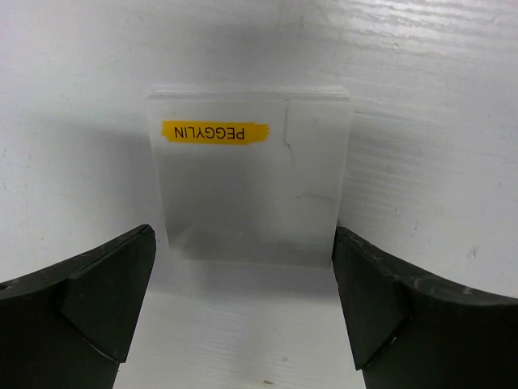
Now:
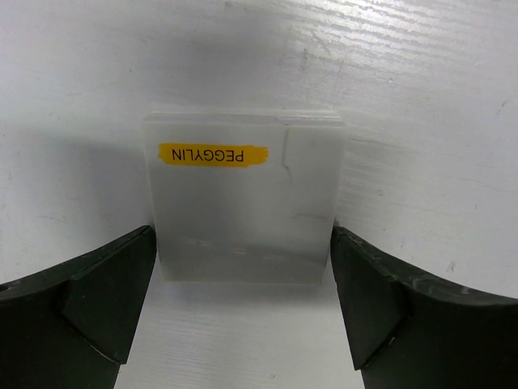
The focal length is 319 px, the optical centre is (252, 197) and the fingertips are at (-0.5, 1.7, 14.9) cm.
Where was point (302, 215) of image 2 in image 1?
[305, 195]
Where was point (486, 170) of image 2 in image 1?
[511, 144]
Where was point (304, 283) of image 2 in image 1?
[311, 263]
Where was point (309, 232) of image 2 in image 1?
[313, 213]
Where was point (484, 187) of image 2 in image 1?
[510, 163]
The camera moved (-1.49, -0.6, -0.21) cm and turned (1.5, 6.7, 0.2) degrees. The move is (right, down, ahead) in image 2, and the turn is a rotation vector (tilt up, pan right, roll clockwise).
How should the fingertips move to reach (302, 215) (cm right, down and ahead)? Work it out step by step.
Same point in image 1: (305, 195)
Lens distortion: small
Corrected for the turn = (305, 195) rotated by (-1.5, -6.7, -0.2) degrees = (267, 203)
Disparity in x = 267 - 302 = -35 px
Pixels from centre = 267 - 252 = 15 px
Depth = (focal length * move right - pixels from centre * move ahead) / disparity = (319 * (-1.49) - 15 * (-0.21)) / (-35) = (-475.31 - (-3.15)) / (-35) = -472.16 / (-35) = 13.5 cm
Right of the camera = (x - centre x) * depth / focal length = (302 - 252) * 13.5 / 319 = 2.1 cm
Down from the camera = (y - centre y) * depth / focal length = (215 - 197) * 13.5 / 319 = 0.8 cm
Offset = (right, down, depth) - fingertips = (2.1, 0.8, 13.5) - (-0.5, 1.7, 14.9) = (2.6, -0.9, -1.4) cm
Would closing now pinch that exact spot? maybe
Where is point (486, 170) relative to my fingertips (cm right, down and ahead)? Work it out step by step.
Same point in image 1: (511, 144)
Lens distortion: small
Corrected for the turn = (511, 144) rotated by (-1.5, -6.7, -0.2) degrees = (453, 156)
Disparity in x = 453 - 486 = -33 px
Pixels from centre = 453 - 252 = 201 px
Depth = (focal length * move right - pixels from centre * move ahead) / disparity = (319 * (-1.49) - 201 * (-0.21)) / (-33) = (-475.31 - (-42.21)) / (-33) = -433.1 / (-33) = 13.1 cm
Right of the camera = (x - centre x) * depth / focal length = (486 - 252) * 13.1 / 319 = 9.6 cm
Down from the camera = (y - centre y) * depth / focal length = (170 - 197) * 13.1 / 319 = -1.1 cm
Offset = (right, down, depth) - fingertips = (9.6, -1.1, 13.1) - (-0.5, 1.7, 14.9) = (10.1, -2.8, -1.8) cm
Would closing now pinch that exact spot? no
